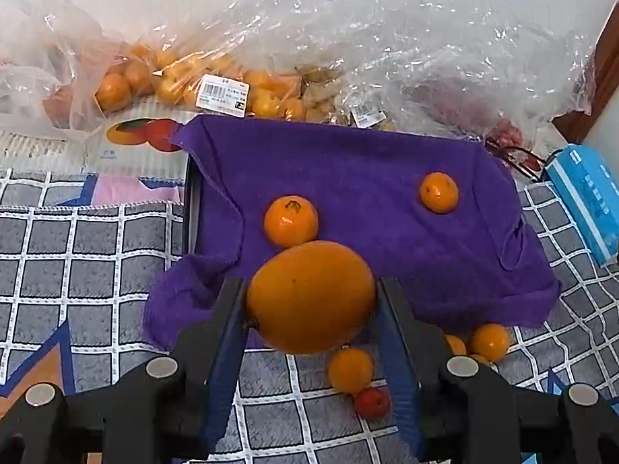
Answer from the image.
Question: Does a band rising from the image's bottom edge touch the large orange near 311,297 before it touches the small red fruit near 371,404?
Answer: No.

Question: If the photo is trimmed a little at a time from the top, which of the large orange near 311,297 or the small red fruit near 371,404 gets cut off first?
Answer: The large orange.

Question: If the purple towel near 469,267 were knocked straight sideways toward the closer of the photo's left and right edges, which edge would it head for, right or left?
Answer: Right.

